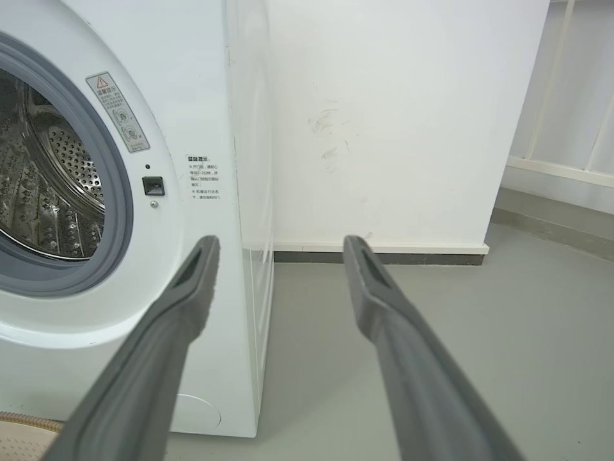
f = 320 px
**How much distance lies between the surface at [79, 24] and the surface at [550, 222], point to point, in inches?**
roughly 58.1 inches

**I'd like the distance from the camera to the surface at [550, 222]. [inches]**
roughly 48.3 inches

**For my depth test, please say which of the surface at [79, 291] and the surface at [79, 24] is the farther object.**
the surface at [79, 291]

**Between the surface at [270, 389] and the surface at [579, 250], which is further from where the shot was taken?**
the surface at [579, 250]

